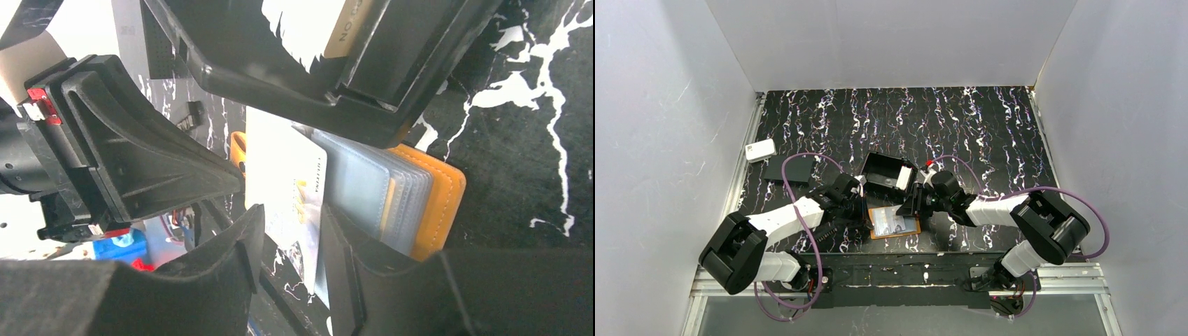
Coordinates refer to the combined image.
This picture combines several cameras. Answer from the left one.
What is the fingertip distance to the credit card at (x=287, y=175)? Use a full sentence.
The credit card at (x=287, y=175) sits 31 millimeters from the gripper's fingertips.

